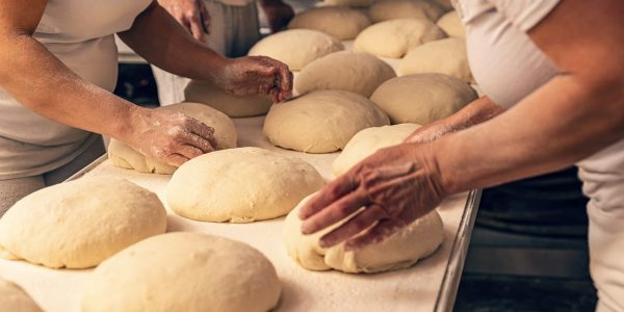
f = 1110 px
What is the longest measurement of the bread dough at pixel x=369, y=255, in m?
~0.2 m

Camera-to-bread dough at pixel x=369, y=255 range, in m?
~1.5 m

